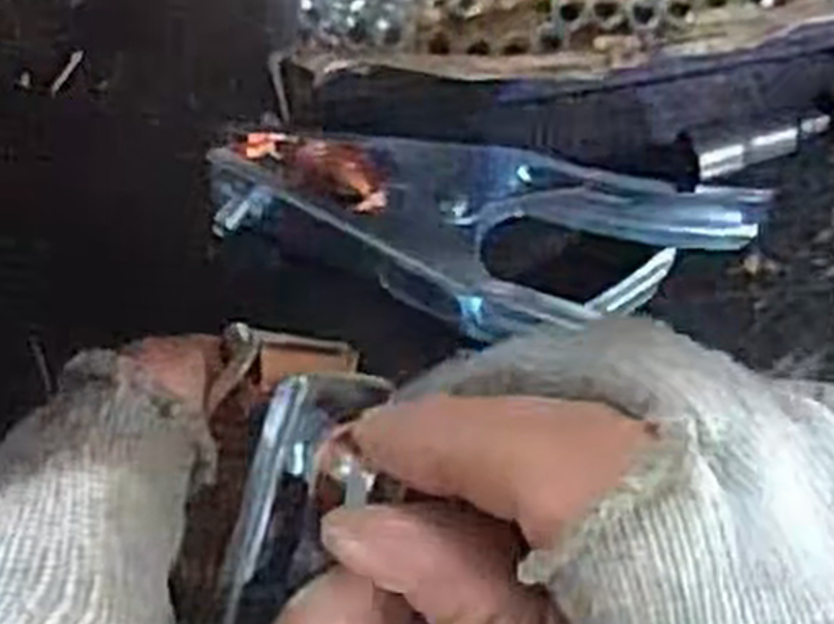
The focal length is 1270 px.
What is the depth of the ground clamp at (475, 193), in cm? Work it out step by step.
Opposite edges: (206, 158), (751, 246)
Actual size ≈ 16.5 cm
Size in pixels = √((751 − 206)² + (246 − 158)²) = 552 px
Distance = focal length × actual size ÷ size in pixels = 1270 × 16.5 ÷ 552 = 38.0 cm
